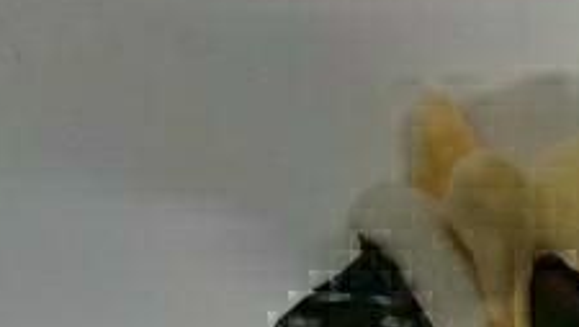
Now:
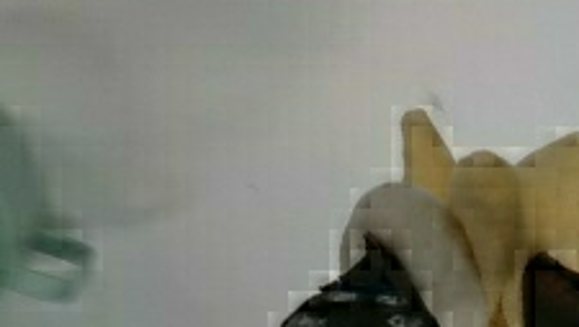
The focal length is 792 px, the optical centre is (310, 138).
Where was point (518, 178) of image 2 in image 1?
moved
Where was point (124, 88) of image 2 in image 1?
out of view
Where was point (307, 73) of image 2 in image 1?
out of view
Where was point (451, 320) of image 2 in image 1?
moved
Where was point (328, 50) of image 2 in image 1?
out of view
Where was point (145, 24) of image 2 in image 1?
out of view
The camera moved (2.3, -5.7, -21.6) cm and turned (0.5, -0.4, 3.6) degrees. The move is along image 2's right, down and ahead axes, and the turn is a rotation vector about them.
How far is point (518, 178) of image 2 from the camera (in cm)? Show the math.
Match in image 1: it moved, so can't triangulate
Depth ≈ 17.0 cm
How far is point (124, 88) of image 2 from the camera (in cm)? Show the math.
Match in image 1: out of view, so can't triangulate
Depth ≈ 40.9 cm
